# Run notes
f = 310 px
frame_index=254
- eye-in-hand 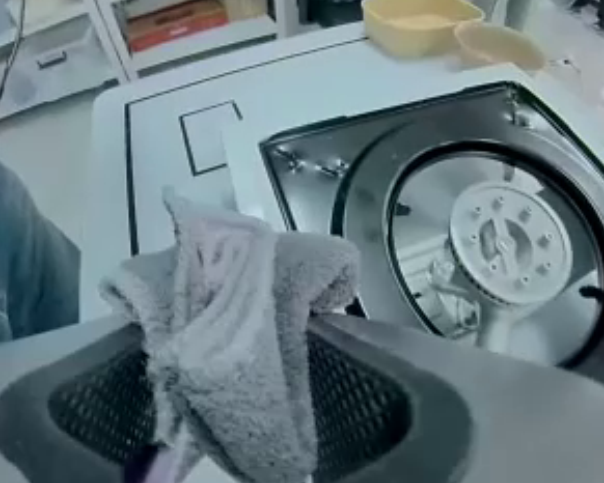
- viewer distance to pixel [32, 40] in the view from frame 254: 1.13m.
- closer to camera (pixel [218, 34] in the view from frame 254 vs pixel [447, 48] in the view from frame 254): Pixel [447, 48] in the view from frame 254.
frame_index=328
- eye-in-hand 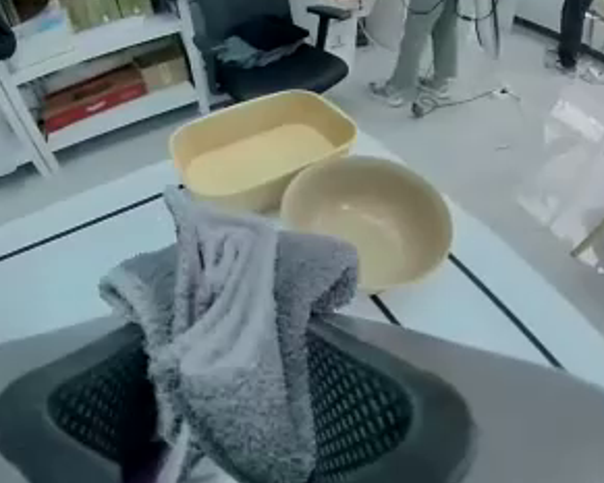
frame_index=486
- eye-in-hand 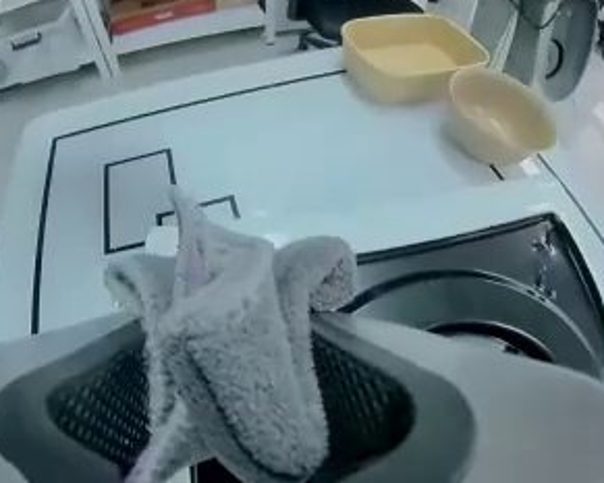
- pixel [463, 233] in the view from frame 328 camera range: 0.28m.
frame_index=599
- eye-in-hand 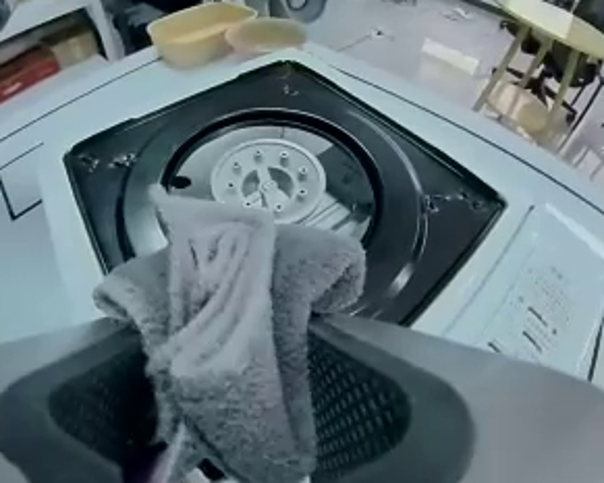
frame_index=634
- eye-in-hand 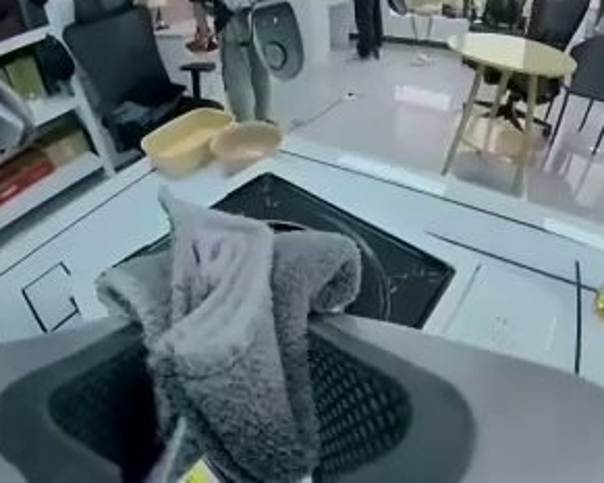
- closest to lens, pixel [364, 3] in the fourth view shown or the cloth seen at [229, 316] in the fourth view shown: The cloth seen at [229, 316] in the fourth view shown.
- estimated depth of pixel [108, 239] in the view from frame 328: 0.26m.
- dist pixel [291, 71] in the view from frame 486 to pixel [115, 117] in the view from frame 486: 0.22m.
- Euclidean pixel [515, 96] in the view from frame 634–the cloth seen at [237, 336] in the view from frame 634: 2.57m.
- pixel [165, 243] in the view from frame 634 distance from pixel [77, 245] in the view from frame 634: 0.21m.
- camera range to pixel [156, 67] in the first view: 1.66m.
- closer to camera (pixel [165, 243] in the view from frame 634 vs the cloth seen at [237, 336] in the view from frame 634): The cloth seen at [237, 336] in the view from frame 634.
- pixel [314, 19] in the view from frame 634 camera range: 3.05m.
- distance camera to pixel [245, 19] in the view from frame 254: 1.68m.
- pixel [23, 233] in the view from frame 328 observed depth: 0.25m.
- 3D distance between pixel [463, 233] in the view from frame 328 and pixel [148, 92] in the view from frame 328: 1.93m.
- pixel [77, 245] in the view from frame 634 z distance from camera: 0.39m.
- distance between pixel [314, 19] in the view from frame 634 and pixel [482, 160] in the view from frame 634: 2.51m.
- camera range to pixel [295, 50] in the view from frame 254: 0.39m.
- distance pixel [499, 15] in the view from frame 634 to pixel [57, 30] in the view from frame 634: 4.22m.
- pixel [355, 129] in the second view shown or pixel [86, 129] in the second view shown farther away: Pixel [86, 129] in the second view shown.
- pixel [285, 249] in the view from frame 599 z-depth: 0.10m.
